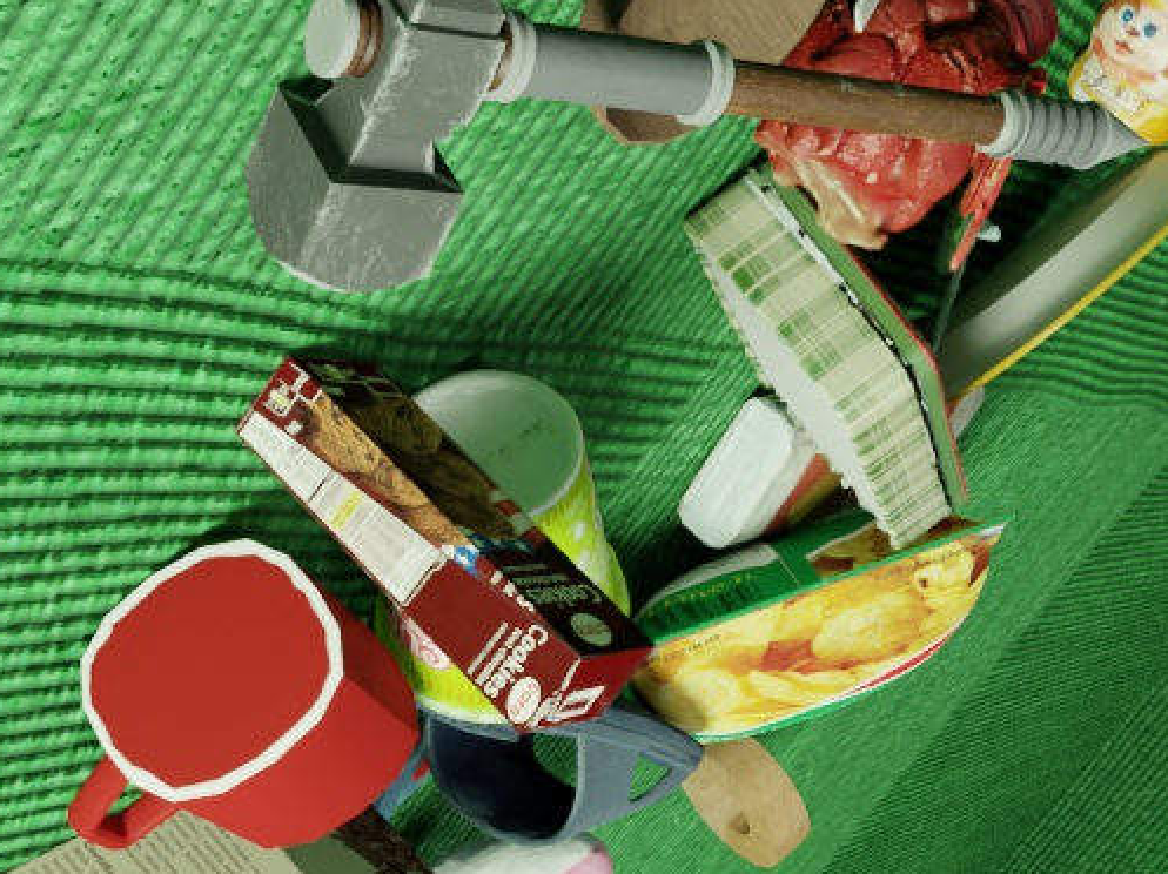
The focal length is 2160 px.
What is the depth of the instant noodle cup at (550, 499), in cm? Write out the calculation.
Edges: (497, 370), (497, 725)
Real span ≈ 13.1 cm
Span in pixels = 725 - 370 = 355 px
Distance = focal length * real span / span in pixels = 2160 * 13.1 / 355 = 79.7 cm
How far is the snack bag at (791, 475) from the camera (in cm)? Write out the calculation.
Edges: (693, 537), (981, 389)
Real span ≈ 16.7 cm
Span in pixels = sqrt((981 - 693)^2 + (537 - 389)^2) = 324 px
Distance = focal length * real span / span in pixels = 2160 * 16.7 / 324 = 111.3 cm
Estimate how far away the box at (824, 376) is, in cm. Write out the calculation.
Edges: (708, 196), (955, 514)
Real span ≈ 16.9 cm
Span in pixels = sqrt((955 - 708)^2 + (514 - 196)^2) = 403 px
Distance = focal length * real span / span in pixels = 2160 * 16.9 / 403 = 90.6 cm
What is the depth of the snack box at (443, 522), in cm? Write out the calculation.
Edges: (270, 378), (606, 710)
Real span ≈ 15.1 cm
Span in pixels = sqrt((606 - 270)^2 + (710 - 378)^2) = 472 px
Distance = focal length * real span / span in pixels = 2160 * 15.1 / 472 = 69.1 cm
